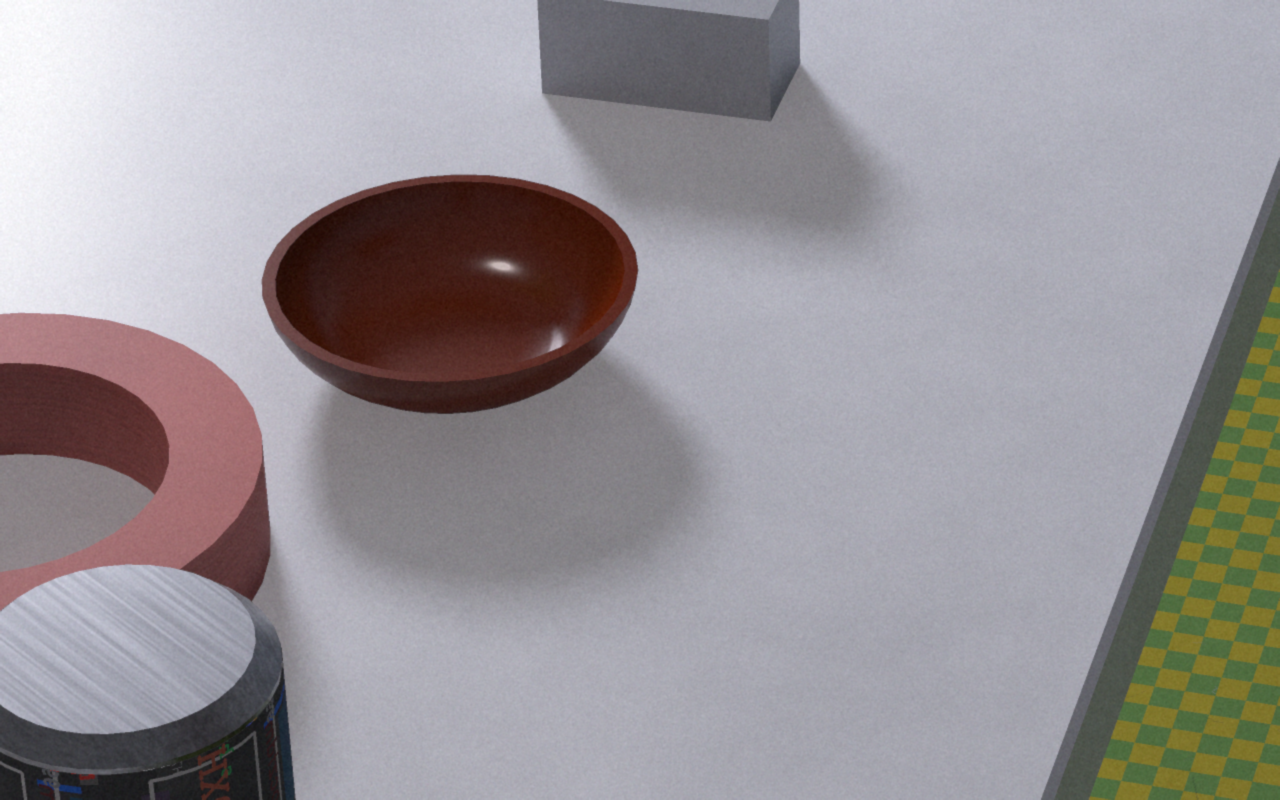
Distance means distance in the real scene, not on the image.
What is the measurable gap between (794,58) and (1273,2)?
4.76 inches

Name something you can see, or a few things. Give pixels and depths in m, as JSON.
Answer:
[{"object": "bowl", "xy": [450, 291], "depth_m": 1.141}]

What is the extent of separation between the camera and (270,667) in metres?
0.82

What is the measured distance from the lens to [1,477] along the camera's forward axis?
1094mm

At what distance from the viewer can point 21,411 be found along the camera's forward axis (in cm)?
109.4

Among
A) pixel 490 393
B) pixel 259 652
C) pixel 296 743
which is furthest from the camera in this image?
pixel 490 393

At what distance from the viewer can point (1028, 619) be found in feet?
3.41

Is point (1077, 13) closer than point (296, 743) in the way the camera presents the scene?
No

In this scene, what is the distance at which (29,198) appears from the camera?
1187mm

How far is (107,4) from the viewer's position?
126.0 cm

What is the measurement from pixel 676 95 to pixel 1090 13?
10.9cm

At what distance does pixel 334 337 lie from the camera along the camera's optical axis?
1125mm

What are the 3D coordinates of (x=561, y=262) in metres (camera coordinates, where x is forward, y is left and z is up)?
(1.138, 0.018, 0.031)

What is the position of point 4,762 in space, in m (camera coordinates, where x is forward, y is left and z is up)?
(0.809, 0.101, -0.058)

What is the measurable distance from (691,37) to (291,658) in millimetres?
226

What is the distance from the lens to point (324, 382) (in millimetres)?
1120

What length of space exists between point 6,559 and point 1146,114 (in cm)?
30.3

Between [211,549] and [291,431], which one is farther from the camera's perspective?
[291,431]
